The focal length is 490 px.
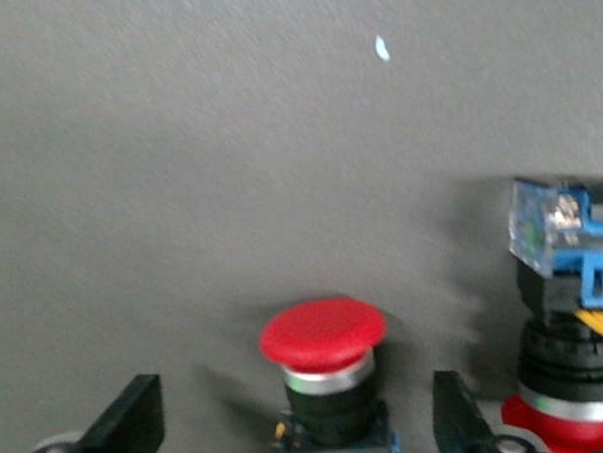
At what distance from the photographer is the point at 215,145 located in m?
0.167

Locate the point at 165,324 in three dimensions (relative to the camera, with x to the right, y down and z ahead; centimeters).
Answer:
(-4.9, 3.6, 18.0)

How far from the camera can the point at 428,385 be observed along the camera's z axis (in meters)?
0.168

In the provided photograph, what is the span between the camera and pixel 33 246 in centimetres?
18.3

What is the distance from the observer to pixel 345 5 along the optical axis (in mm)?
154

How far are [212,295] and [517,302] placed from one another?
0.105m

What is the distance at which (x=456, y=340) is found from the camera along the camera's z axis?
165mm

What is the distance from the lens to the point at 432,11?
151 mm

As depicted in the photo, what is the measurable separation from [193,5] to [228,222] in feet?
0.238

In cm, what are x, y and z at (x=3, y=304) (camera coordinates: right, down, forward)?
(-11.1, 2.9, 18.9)

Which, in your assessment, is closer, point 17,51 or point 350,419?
point 350,419

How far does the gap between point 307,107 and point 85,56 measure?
3.09 inches

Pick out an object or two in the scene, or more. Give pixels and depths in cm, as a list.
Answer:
- red button (328, 388): 14.5 cm

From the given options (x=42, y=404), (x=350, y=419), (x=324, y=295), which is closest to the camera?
(x=350, y=419)

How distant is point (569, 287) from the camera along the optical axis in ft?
0.404

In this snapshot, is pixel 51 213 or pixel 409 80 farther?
pixel 51 213

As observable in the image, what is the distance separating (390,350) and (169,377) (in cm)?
8.2

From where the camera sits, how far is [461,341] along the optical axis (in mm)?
164
